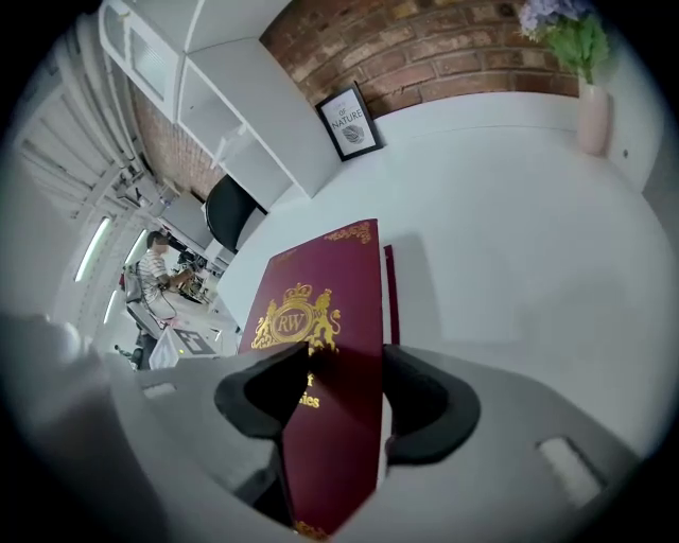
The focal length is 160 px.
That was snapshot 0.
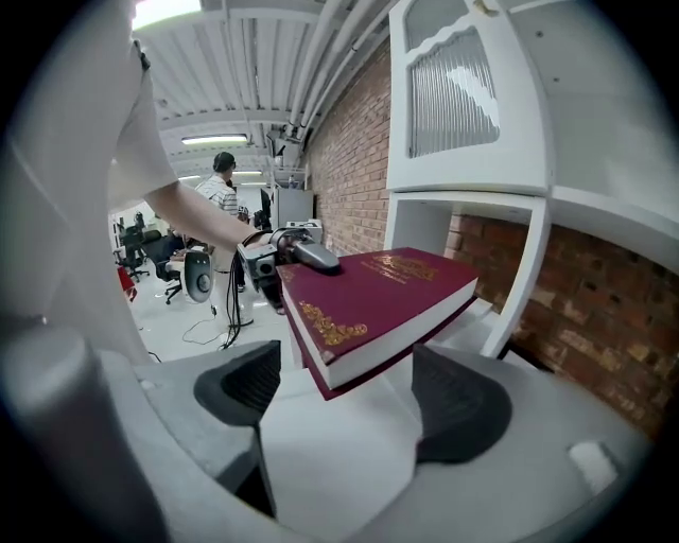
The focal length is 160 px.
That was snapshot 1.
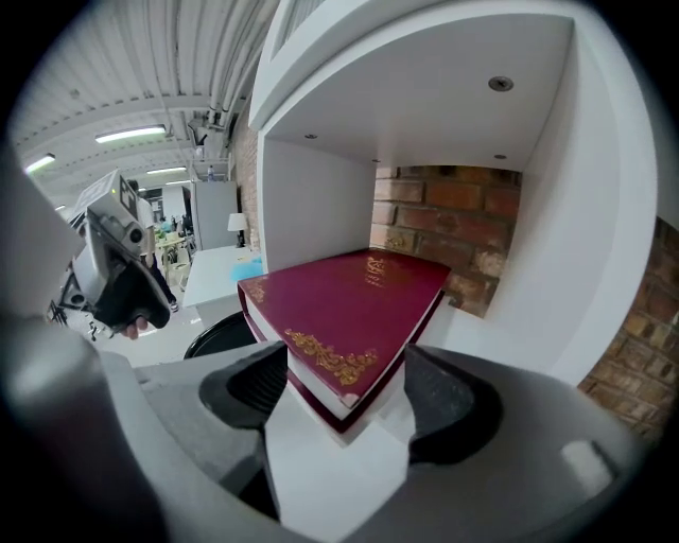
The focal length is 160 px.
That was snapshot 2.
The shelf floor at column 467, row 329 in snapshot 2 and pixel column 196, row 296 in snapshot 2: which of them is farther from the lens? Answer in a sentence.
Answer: The farther one is pixel column 196, row 296 in snapshot 2.
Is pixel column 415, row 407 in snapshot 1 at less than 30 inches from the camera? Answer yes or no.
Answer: Yes.
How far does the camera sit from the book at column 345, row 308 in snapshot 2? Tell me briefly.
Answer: 4.5 inches from the camera.
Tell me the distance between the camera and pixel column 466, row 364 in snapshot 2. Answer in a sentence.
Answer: Pixel column 466, row 364 in snapshot 2 sits about 2.0 inches away.
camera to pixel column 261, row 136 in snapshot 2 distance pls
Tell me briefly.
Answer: Looks like 6.1 inches.
